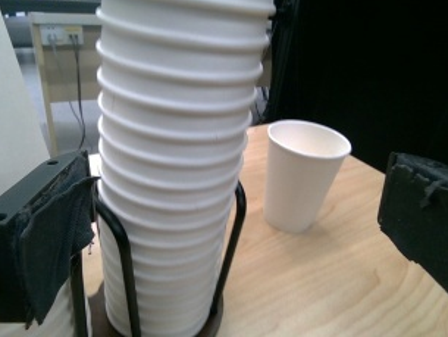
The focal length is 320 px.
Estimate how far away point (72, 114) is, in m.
1.747
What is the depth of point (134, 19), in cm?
13.2
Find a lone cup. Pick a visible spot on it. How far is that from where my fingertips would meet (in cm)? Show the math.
Where the fingertips would meet: at (230, 181), depth ≈ 11.4 cm
Lone cup: at (300, 175), depth ≈ 32.5 cm
Ahead = object depth - fingertip depth = 32.5 - 11.4 = 21.1 cm
Right of the fingertips ≈ 8.9 cm
Down from the fingertips ≈ 0.8 cm
Distance = √(ahead² + right² + down²) = √(21.1² + 8.9² + 0.8²) = 22.9 cm
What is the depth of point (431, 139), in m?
1.049
